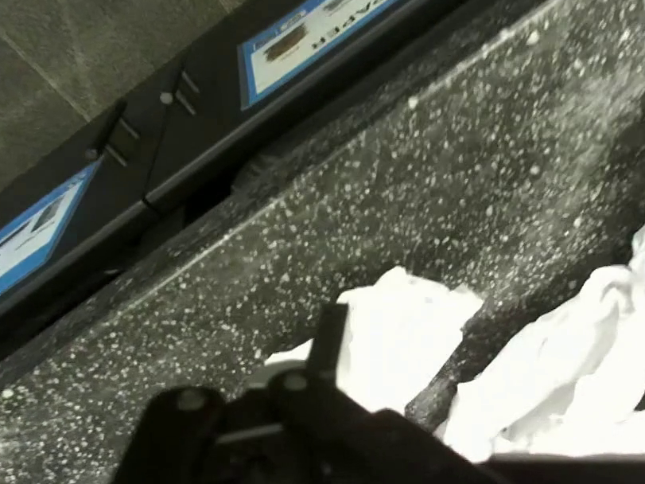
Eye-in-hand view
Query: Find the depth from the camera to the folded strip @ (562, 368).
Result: 27 cm.
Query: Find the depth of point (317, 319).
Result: 28 cm.
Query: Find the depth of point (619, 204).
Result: 27 cm.
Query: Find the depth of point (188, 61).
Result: 80 cm.
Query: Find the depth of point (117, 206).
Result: 46 cm.
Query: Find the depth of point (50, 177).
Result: 79 cm.
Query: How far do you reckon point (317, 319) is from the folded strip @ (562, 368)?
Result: 12 cm.
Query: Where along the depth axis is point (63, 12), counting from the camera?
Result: 98 cm.
